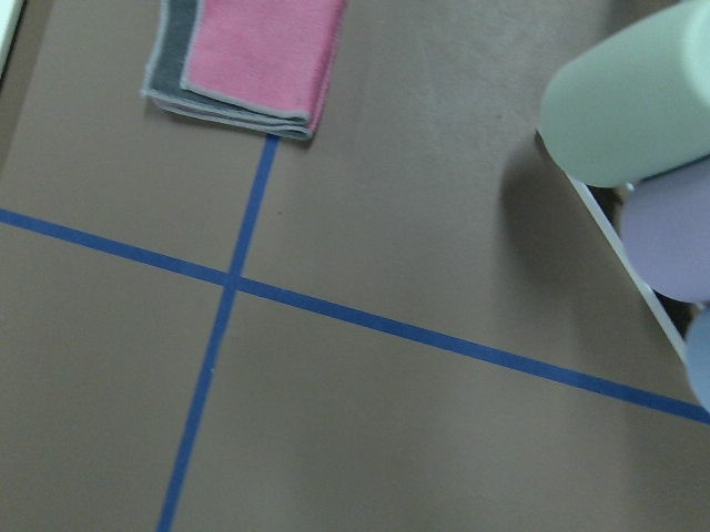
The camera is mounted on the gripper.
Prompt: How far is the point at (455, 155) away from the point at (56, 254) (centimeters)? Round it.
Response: Approximately 30 cm.

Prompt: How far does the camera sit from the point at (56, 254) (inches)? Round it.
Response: Approximately 15 in.

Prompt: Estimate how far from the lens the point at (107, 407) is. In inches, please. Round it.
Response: Approximately 15 in.

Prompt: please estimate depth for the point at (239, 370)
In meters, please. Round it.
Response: Approximately 0.36 m.

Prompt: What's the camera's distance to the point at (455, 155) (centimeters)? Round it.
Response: Approximately 36 cm.

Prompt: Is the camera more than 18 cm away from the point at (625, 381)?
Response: Yes.

